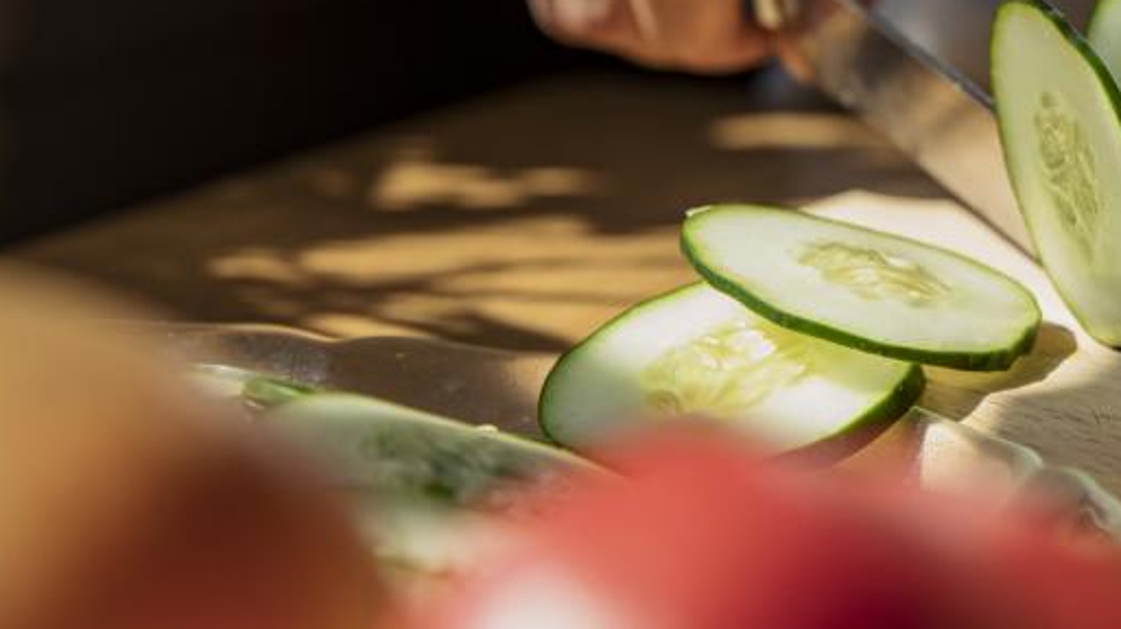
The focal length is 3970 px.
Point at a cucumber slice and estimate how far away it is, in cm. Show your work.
Pixel: (720, 378)
Edges: (549, 370), (918, 385)
Size in pixels = √((918 - 549)² + (385 - 370)²) = 369 px
Physical size ≈ 6.4 cm
Distance = focal length × physical size / size in pixels = 3970 × 6.4 / 369 = 68.9 cm
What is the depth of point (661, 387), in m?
0.688
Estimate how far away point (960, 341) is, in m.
0.707
